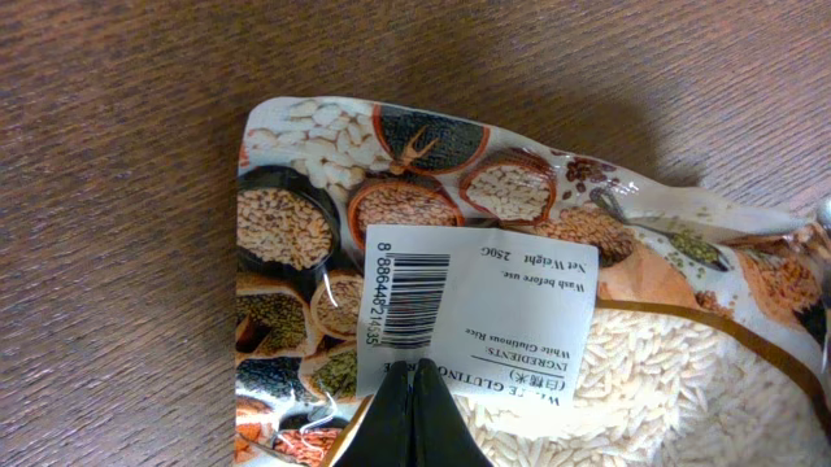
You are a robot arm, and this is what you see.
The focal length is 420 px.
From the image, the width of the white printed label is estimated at 48 millimeters.
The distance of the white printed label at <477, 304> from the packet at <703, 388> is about 55 millimeters.
